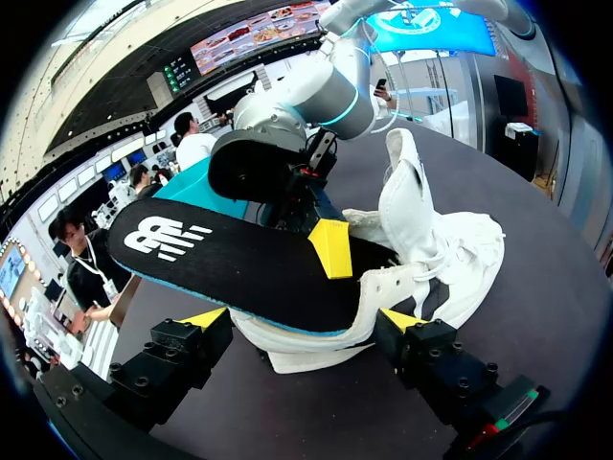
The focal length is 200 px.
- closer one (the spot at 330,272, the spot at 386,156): The spot at 330,272
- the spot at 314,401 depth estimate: 139 mm
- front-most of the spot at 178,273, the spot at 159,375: The spot at 159,375
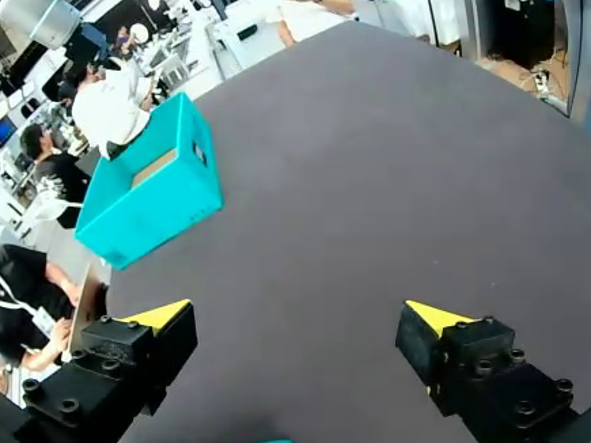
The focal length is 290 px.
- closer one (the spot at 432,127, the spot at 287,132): The spot at 432,127
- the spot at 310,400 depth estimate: 286 mm
